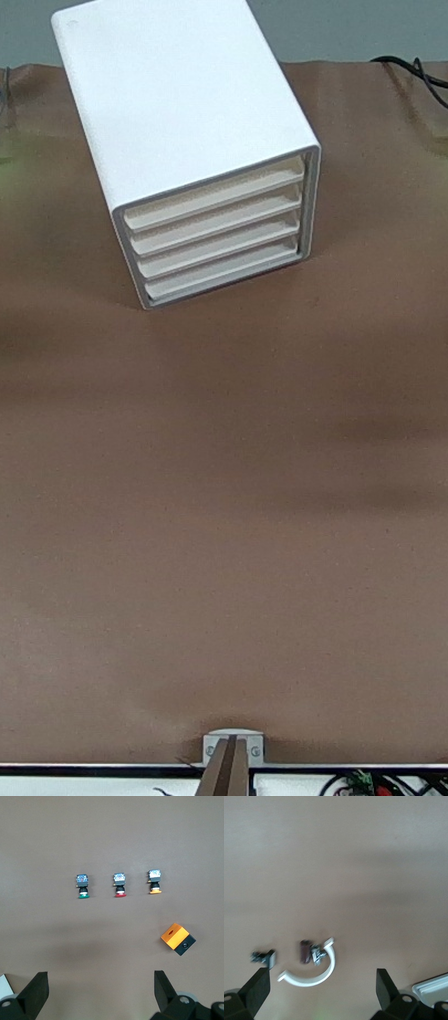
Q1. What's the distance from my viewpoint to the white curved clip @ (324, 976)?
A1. 527 mm

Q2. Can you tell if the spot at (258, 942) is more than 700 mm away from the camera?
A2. no

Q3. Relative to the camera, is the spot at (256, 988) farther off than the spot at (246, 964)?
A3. no

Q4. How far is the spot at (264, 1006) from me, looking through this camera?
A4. 570 mm

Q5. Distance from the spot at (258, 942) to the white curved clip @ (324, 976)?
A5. 211 mm

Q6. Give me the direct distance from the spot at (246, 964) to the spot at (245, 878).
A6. 250 mm

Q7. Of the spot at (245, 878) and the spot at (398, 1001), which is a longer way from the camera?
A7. the spot at (245, 878)

